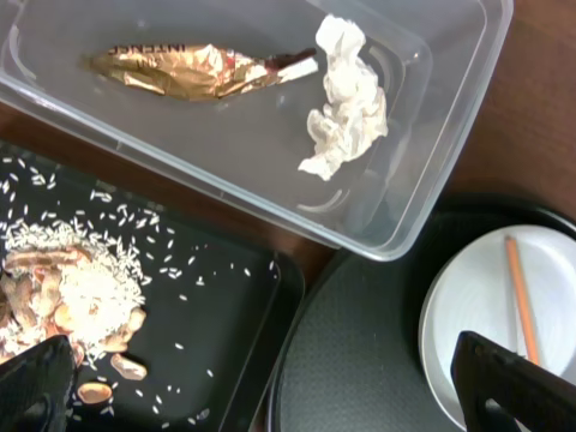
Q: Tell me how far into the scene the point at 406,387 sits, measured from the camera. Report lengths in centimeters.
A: 34.2 cm
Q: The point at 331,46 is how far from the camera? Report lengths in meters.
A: 0.260 m
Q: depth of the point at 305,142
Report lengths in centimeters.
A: 31.9 cm
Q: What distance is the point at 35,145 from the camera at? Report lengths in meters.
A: 0.280 m
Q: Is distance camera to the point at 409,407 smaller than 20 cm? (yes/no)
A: No
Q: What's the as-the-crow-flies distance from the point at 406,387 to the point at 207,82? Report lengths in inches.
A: 11.8 in
